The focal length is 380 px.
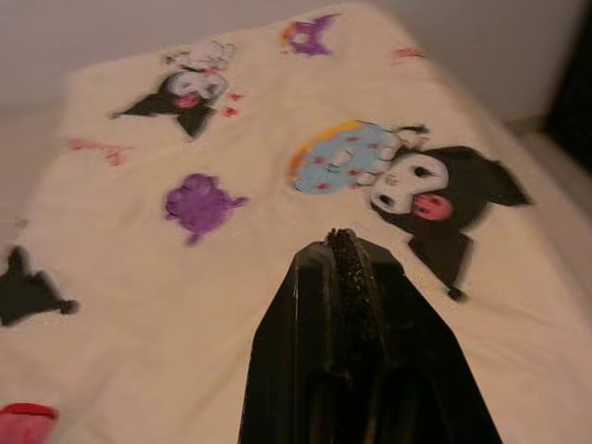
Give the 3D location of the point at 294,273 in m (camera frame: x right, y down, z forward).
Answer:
(-0.001, 0.011, 0.080)

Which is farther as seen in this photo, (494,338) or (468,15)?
(468,15)

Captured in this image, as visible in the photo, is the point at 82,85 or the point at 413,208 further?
the point at 82,85

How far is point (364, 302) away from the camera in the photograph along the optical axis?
6.9 cm

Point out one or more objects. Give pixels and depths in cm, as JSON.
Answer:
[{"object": "black-eared character", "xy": [436, 195], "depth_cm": 43.7}]

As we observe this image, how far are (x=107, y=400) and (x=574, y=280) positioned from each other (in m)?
0.441

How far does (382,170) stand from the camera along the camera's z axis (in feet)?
1.573

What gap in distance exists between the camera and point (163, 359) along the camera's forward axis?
37.1 centimetres

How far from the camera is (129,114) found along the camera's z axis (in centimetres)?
68.0

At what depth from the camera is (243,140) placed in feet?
1.879

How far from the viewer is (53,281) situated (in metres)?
0.458

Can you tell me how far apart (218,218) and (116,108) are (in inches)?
15.04

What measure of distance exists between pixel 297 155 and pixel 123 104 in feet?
1.278

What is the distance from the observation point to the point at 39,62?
0.840m

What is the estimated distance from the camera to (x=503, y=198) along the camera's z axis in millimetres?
411

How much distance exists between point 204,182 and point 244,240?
12.4cm

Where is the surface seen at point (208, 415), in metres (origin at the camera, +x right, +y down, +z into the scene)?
(-0.077, 0.171, 0.329)

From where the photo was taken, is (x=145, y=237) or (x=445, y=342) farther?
(x=145, y=237)
